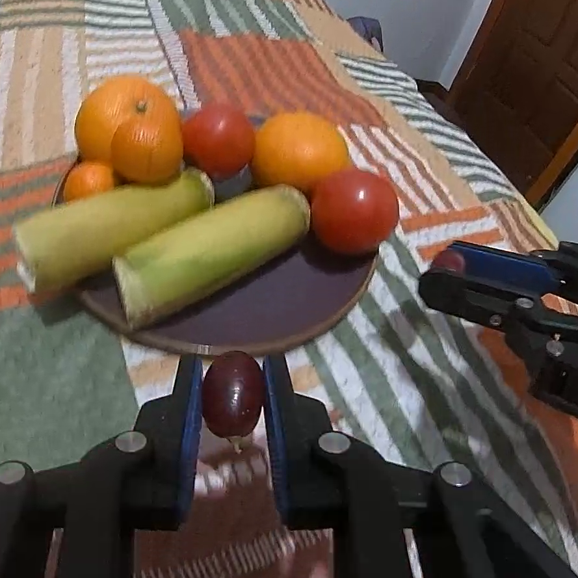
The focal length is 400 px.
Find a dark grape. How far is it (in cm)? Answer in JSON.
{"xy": [232, 395], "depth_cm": 11.4}
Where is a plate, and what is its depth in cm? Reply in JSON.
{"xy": [267, 300], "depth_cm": 20.5}
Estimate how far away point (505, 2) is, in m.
1.341
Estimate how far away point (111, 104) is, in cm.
20.7
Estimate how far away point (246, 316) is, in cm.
19.5
